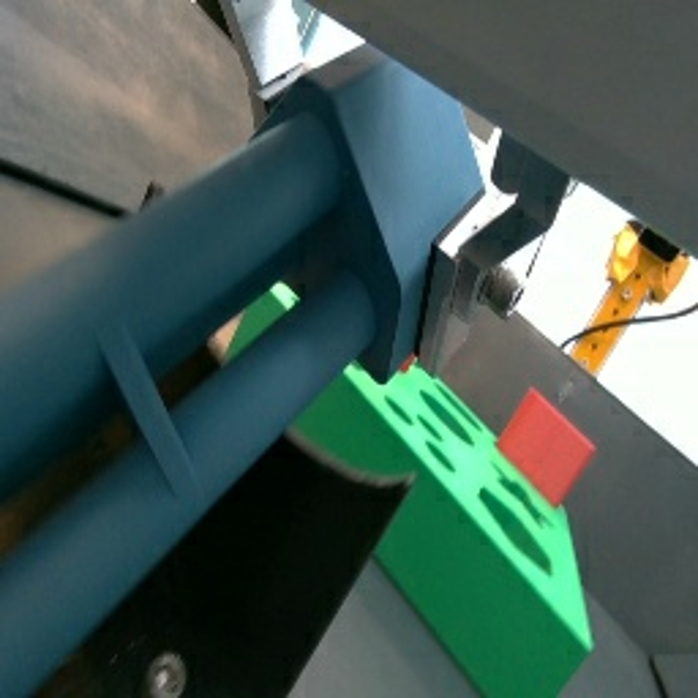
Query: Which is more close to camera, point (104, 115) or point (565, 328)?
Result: Point (104, 115)
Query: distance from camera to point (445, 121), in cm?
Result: Around 11.5 cm
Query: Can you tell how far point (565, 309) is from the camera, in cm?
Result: Around 160.1 cm
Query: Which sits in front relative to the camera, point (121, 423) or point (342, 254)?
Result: Point (342, 254)
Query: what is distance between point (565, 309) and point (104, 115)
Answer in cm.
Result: Around 164.0 cm
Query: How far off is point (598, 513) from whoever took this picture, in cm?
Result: Around 45.6 cm
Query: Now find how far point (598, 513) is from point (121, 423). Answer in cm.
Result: Around 48.2 cm
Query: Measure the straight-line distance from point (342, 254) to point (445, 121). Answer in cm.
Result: Around 3.9 cm
